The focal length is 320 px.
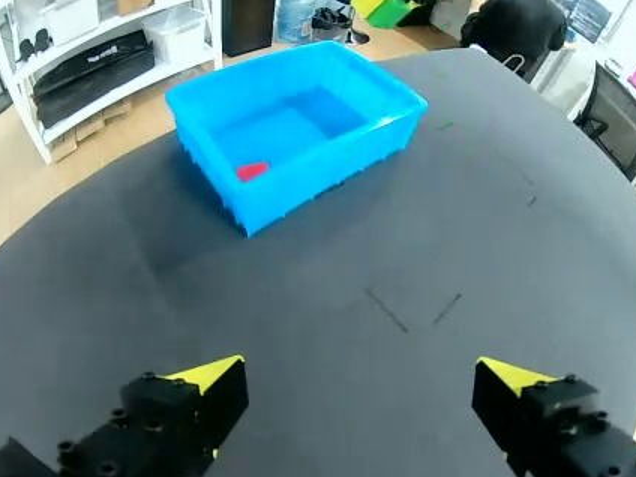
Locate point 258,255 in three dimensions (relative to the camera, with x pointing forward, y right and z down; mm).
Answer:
(272, -52, 15)

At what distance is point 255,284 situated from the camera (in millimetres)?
258

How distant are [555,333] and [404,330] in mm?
179

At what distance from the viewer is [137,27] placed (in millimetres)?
1298

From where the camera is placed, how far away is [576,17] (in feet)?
4.180

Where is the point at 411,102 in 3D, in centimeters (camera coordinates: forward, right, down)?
(30.9, 9.8, -14.9)

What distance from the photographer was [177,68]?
1.400 meters

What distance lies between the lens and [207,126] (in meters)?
0.328

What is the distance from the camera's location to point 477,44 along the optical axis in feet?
4.594

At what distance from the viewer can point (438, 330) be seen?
0.819ft

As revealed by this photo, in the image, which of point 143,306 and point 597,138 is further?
point 597,138

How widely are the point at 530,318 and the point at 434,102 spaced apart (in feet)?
1.123

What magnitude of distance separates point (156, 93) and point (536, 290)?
1.838 meters

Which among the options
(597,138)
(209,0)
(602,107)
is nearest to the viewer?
(602,107)

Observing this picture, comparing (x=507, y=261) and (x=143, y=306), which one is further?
(x=507, y=261)

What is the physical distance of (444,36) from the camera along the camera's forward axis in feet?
7.682

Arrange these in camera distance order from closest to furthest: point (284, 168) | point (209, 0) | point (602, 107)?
point (284, 168), point (602, 107), point (209, 0)

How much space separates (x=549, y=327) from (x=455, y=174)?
211mm

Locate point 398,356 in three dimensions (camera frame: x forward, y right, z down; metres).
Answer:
(0.236, 0.063, 0.095)

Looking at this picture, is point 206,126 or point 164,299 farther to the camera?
point 206,126

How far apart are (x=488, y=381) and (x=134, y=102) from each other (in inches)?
73.65

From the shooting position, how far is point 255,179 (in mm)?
223

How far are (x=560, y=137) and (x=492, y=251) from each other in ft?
1.301
